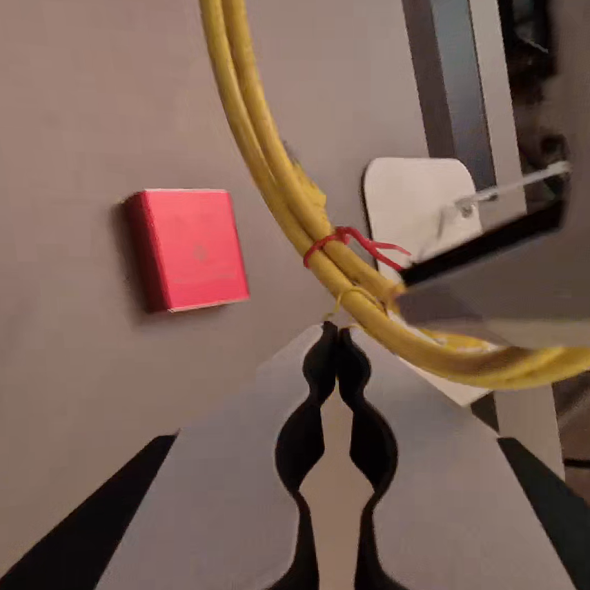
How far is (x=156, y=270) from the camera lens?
306 mm

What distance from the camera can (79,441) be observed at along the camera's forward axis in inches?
11.20

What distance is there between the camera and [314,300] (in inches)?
16.06

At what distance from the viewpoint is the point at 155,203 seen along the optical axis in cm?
30.9

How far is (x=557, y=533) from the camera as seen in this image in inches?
2.77

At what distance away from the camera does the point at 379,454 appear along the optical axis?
0.320ft

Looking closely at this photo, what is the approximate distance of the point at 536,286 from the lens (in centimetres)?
6.5

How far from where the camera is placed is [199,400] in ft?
1.093
